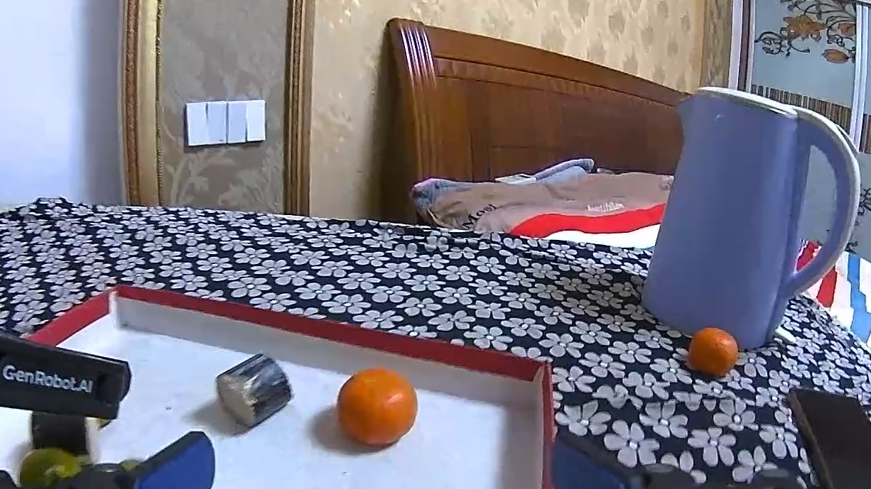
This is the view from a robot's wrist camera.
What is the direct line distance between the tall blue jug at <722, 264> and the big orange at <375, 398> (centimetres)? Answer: It comes to 35.5 cm.
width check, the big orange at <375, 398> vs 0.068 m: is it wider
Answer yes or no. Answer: no
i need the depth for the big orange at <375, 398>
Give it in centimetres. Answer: Estimated at 27.4 cm.
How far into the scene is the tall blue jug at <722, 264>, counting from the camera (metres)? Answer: It's about 0.411 m away.
